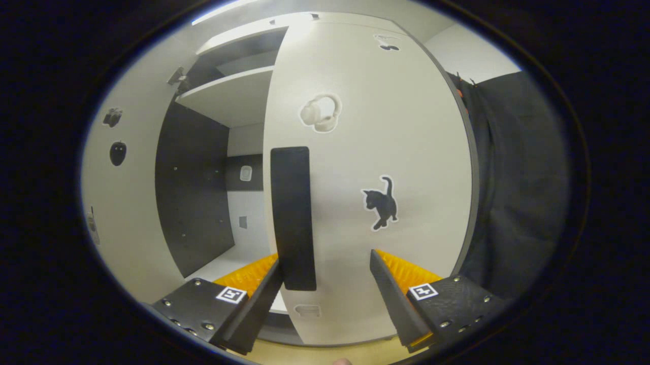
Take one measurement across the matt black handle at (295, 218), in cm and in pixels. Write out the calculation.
Physical size: about 2.9 cm
Edges: (273, 220), (311, 218)
Size in the image = sqrt((311 - 273)^2 + (220 - 218)^2) = 38 px
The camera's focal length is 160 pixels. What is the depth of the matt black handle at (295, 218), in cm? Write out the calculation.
Distance = focal length * physical size / size in the image = 160 * 2.9 / 38 = 12.2 cm
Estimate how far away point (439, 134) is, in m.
0.146
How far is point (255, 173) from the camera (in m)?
0.450
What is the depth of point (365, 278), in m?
0.152
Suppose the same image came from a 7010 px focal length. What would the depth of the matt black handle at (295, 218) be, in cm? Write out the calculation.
Distance = focal length * physical size / size in the image = 7010 * 2.9 / 38 = 535.0 cm
